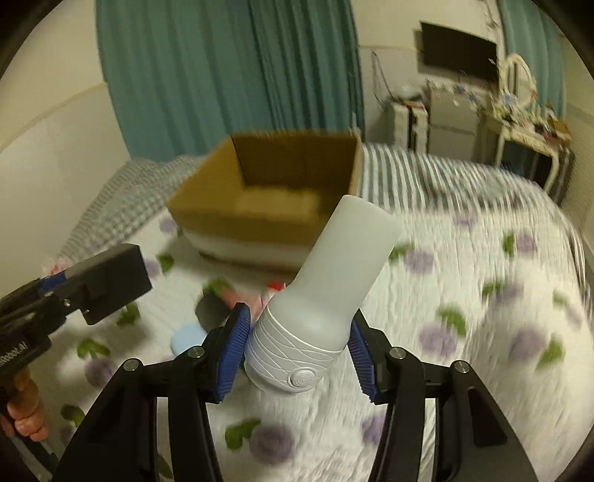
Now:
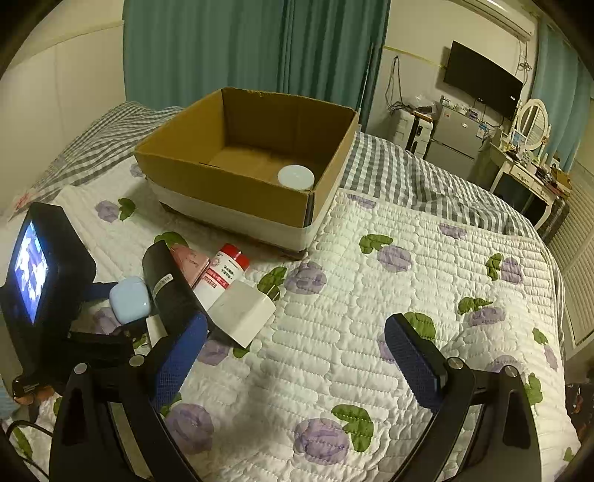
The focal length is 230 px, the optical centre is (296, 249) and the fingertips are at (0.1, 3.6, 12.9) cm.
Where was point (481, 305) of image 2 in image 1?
[502, 285]
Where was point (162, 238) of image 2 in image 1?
[210, 285]
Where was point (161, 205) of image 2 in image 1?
[199, 255]
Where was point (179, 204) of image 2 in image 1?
[219, 251]
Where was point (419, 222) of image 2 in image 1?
[434, 220]
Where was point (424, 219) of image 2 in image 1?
[438, 216]
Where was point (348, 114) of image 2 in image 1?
[352, 141]
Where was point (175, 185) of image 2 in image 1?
[213, 234]
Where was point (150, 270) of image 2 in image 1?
[207, 318]
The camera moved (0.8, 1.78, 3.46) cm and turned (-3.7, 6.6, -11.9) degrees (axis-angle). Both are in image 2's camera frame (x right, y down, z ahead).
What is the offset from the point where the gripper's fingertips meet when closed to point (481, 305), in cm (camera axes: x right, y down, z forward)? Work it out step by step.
Same point in image 1: (502, 285)
Lens distortion: too large to triangulate
Depth: about 20.4 cm
Right of the camera: about 22.4 cm
Down from the camera: about 6.8 cm
From the fingertips = (right, down, depth) - fingertips = (22.4, 6.8, 20.4) - (0.1, 3.6, 12.9) = (22.3, 3.2, 7.5) cm
Is that point where the fingertips would close? no
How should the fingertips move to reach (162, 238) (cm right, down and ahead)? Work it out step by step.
Same point in image 1: (210, 285)
Lens distortion: too large to triangulate
Depth: about 25.2 cm
Right of the camera: about -16.7 cm
Down from the camera: about -1.3 cm
From the fingertips = (right, down, depth) - fingertips = (-16.7, -1.3, 25.2) - (0.1, 3.6, 12.9) = (-16.8, -4.9, 12.3) cm
Is that point where the fingertips would close? no
